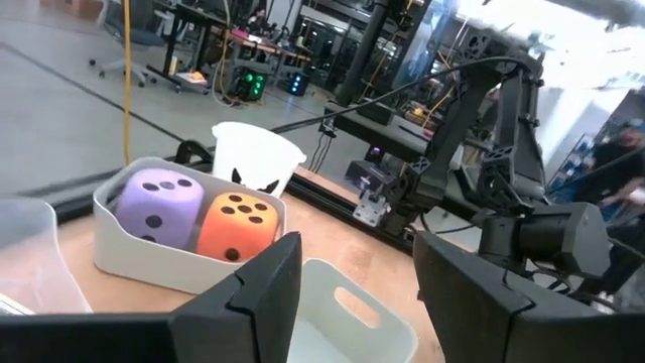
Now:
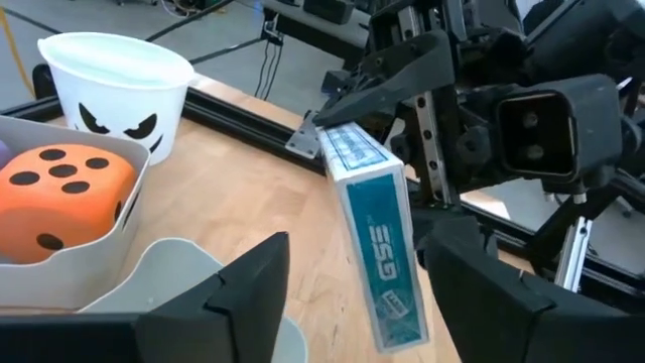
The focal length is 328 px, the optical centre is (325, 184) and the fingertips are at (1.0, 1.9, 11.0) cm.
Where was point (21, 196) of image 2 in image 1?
[228, 220]
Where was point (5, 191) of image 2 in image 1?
[219, 216]
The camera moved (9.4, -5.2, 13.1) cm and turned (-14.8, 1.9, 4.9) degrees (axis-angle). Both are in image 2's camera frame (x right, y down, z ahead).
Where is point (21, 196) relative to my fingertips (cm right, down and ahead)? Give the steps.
Same point in image 1: (228, 220)
Lens distortion: small
With the camera's turn undone = (228, 220) rotated by (14.8, -1.9, -4.9) degrees = (216, 144)
Disparity in x = 216 − 21 = 195 px
Pixels from centre = 216 − 325 = -109 px
Depth = (focal length × move right − pixels from centre × move ahead) / disparity = (328 × 9.4 − (-109) × 13.1) / 195 = (3083.2 − (-1427.9)) / 195 = 4511.1 / 195 = 23.1 cm
Right of the camera ≈ -21.7 cm
Down from the camera ≈ 0.8 cm
From the fingertips = (right, down, depth) − fingertips = (-21.7, 0.8, 23.1) − (1.0, 1.9, 11.0) = (-22.7, -1.1, 12.1) cm
If I closed now, would that point be between the fingertips? no
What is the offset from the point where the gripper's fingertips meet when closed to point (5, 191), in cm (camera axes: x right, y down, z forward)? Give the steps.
Same point in image 1: (219, 216)
Lens distortion: small
With the camera's turn undone = (219, 216) rotated by (14.8, -1.9, -4.9) degrees = (206, 140)
Disparity in x = 206 − 5 = 201 px
Pixels from centre = 206 − 325 = -119 px
Depth = (focal length × move right − pixels from centre × move ahead) / disparity = (328 × 9.4 − (-119) × 13.1) / 201 = (3083.2 − (-1558.9)) / 201 = 4642.1 / 201 = 23.1 cm
Right of the camera ≈ -22.8 cm
Down from the camera ≈ 0.5 cm
From the fingertips = (right, down, depth) − fingertips = (-22.8, 0.5, 23.1) − (1.0, 1.9, 11.0) = (-23.8, -1.4, 12.1) cm
If I closed now, would that point be between the fingertips? no
